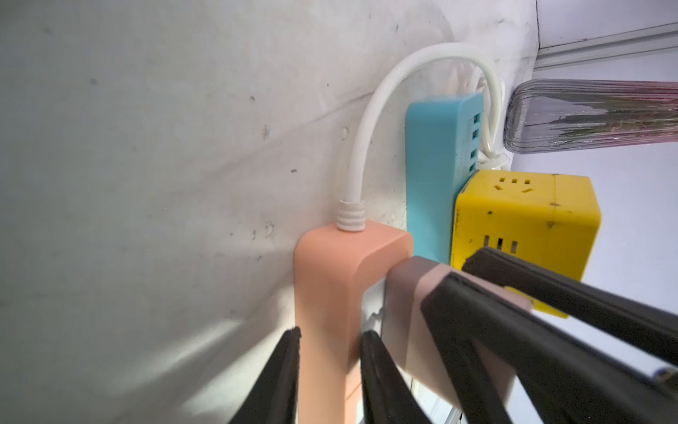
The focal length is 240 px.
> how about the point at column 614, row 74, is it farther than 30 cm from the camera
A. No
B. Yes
B.
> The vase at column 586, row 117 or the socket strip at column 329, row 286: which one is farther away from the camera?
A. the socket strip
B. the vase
B.
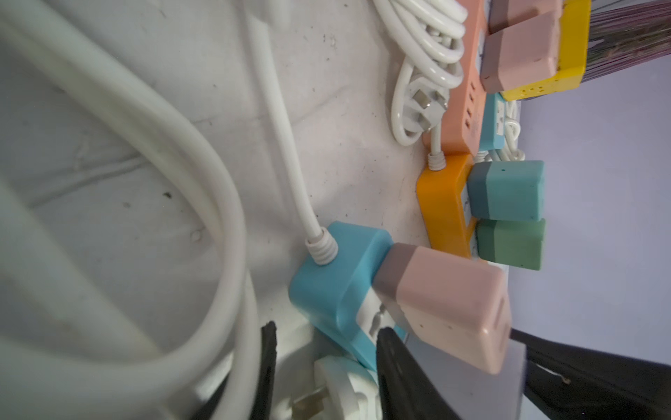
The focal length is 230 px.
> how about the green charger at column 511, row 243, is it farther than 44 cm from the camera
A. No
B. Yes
A.
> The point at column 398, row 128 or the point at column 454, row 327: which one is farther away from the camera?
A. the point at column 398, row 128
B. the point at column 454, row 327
A.
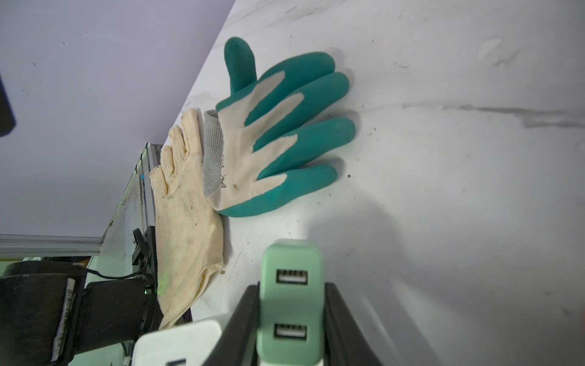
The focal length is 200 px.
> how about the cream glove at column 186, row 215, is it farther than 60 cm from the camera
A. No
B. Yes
A.
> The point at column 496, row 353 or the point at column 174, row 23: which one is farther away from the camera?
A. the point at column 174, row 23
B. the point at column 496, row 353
A.
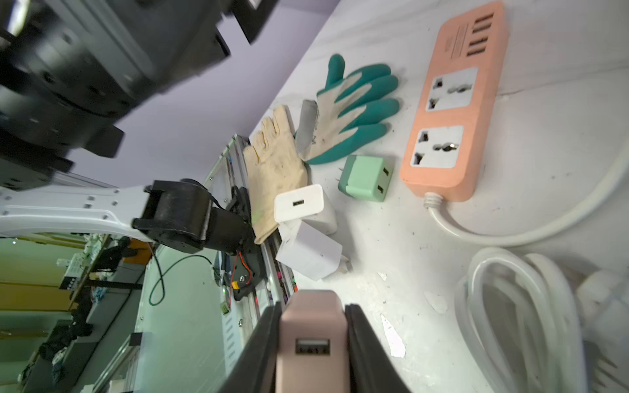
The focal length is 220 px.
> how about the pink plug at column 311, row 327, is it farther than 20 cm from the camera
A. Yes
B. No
B.
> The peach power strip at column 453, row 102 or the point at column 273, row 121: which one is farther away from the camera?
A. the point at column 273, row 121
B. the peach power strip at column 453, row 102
A.
